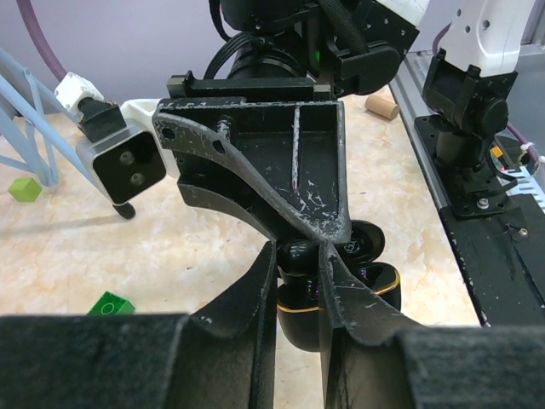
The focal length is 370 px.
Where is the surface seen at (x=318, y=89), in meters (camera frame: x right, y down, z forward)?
(0.025, -0.061, 0.195)

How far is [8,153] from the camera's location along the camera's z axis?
65.2cm

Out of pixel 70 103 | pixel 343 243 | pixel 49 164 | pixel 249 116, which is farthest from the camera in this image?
pixel 49 164

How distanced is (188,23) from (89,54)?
7.67 inches

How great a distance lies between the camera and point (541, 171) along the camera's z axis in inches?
17.77

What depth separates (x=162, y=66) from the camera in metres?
0.702

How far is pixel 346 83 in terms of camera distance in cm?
27.8

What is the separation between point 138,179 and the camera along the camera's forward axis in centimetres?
24.6

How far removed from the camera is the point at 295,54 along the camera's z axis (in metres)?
0.261

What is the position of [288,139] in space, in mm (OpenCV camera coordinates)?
(9, -34, 193)

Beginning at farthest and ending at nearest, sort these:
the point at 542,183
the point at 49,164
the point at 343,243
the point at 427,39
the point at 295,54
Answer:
the point at 427,39 > the point at 49,164 > the point at 542,183 > the point at 295,54 > the point at 343,243

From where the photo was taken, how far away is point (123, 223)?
19.85 inches

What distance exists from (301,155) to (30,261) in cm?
45.0

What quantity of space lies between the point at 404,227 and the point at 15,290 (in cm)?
46.8

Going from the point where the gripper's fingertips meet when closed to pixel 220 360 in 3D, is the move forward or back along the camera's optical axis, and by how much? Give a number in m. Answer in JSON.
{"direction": "back", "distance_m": 0.099}

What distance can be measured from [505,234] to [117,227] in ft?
1.576

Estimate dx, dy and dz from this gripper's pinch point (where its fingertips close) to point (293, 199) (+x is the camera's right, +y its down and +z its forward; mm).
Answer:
(-2, -21, 17)

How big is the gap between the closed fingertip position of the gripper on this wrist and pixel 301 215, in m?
0.018

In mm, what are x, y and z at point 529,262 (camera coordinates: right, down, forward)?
(272, 62, 368)

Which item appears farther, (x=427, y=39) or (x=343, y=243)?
(x=427, y=39)

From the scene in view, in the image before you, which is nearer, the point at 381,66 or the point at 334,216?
the point at 334,216

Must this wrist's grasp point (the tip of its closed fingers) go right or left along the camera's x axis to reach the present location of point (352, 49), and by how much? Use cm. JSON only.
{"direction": "right", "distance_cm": 4.7}

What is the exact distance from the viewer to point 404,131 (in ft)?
1.795

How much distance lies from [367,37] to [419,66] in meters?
0.459

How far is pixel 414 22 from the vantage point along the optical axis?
27.2 centimetres

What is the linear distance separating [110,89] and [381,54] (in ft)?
2.059
